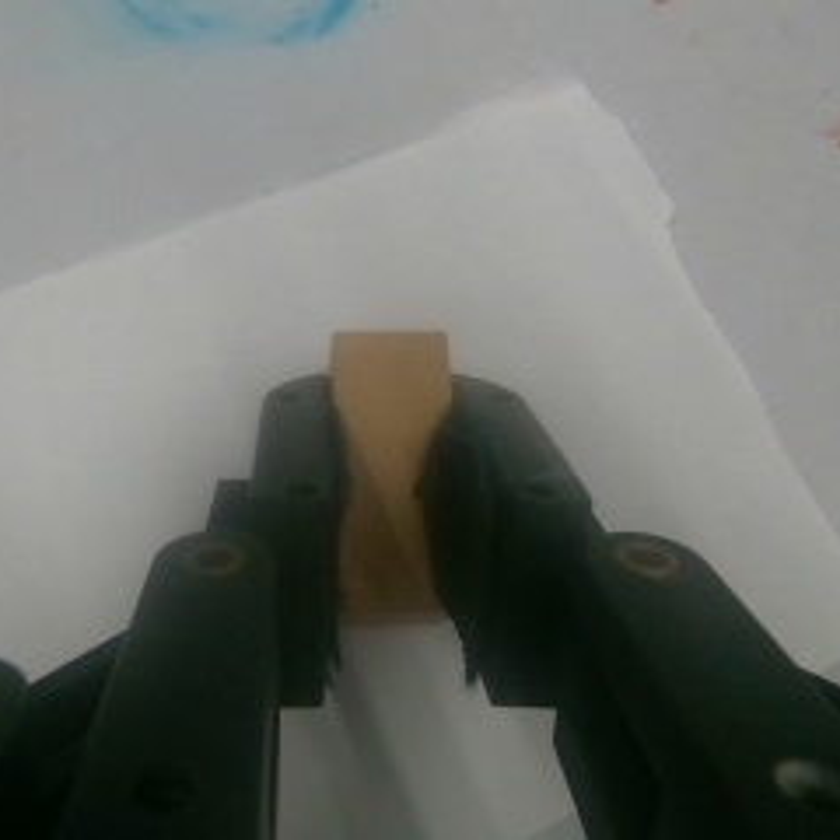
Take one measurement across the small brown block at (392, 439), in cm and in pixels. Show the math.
Real size ≈ 3.5 cm
Endpoints: (392, 334), (392, 621)
Size in pixels = 621 - 334 = 287 px
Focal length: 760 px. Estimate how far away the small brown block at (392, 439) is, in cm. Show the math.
Distance = focal length * real size / size in pixels = 760 * 3.5 / 287 = 9.3 cm
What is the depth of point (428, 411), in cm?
9.4
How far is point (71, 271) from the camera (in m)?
0.12
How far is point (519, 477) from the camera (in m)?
0.08
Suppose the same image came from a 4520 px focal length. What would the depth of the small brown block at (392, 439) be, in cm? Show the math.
Distance = focal length * real size / size in pixels = 4520 * 3.5 / 287 = 55.1 cm
